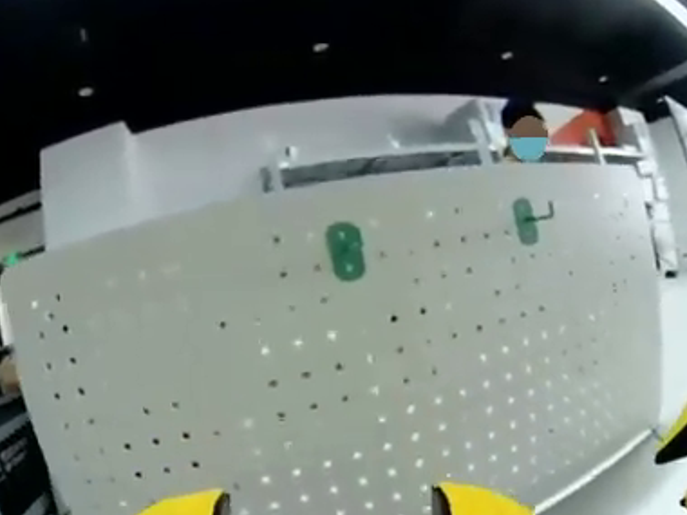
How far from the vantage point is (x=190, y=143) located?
2.715 m

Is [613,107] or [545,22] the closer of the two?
[545,22]

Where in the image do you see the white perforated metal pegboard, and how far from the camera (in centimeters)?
(427,358), 30.3 centimeters

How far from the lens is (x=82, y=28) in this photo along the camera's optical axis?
1.554 m

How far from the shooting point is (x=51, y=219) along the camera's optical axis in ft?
7.255

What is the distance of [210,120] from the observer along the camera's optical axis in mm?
2771

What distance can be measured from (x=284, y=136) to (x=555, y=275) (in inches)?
109.85

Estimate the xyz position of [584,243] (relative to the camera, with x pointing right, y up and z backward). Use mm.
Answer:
(261, 24, -359)

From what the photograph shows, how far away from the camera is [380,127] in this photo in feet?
10.044

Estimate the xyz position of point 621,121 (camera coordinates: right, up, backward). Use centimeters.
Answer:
(331.6, 176.3, -353.9)

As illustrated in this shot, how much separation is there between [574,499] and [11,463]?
2426 mm

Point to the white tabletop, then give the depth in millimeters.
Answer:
(608, 503), 282 millimeters

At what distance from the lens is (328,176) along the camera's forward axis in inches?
104.38

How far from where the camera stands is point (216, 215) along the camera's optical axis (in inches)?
10.90

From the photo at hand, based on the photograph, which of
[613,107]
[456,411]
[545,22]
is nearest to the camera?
[456,411]

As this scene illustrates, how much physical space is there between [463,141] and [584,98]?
1995 millimetres

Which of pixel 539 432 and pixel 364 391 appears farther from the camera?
pixel 539 432

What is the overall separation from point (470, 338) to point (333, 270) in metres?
0.133

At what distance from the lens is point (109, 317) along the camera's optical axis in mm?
250
